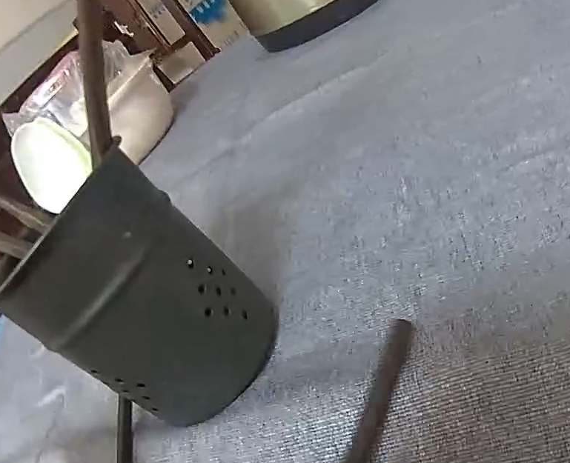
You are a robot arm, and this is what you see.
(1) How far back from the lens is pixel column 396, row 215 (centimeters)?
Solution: Close to 17.5 centimeters.
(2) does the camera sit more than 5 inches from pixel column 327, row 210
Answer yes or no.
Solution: yes
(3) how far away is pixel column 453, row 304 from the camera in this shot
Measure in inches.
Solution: Maybe 5.2 inches.
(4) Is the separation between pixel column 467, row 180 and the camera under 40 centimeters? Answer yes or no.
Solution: yes
